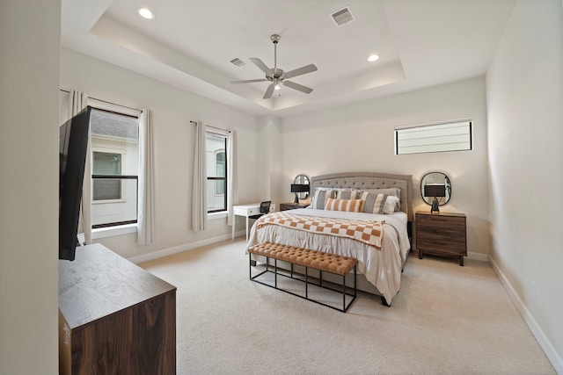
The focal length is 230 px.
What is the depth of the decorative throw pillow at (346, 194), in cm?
423.8
